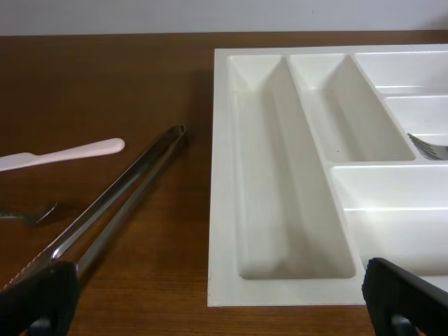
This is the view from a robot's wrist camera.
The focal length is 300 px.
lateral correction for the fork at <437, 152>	right
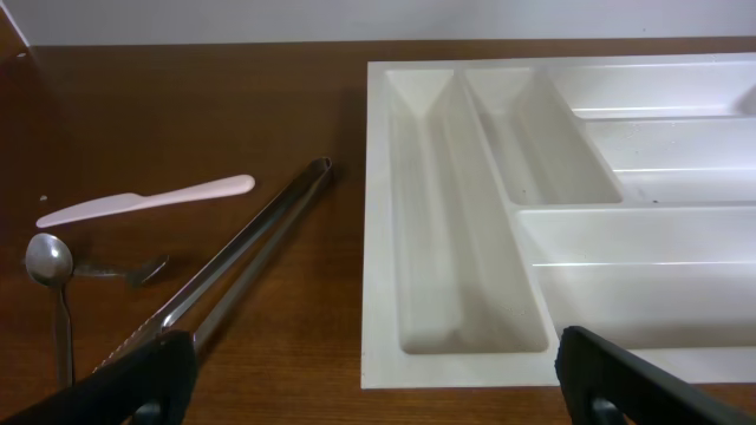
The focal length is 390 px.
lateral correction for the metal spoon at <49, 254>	left
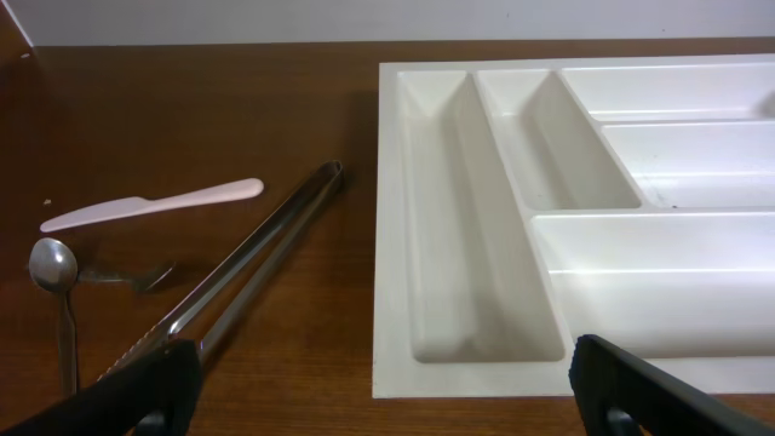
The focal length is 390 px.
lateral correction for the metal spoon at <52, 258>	left
